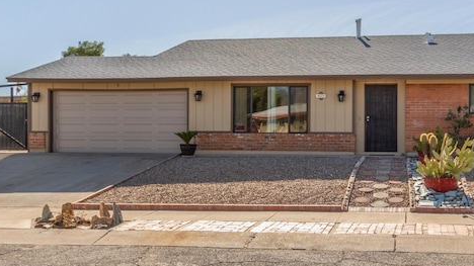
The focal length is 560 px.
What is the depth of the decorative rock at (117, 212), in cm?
903.9
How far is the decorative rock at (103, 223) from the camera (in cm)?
881.2
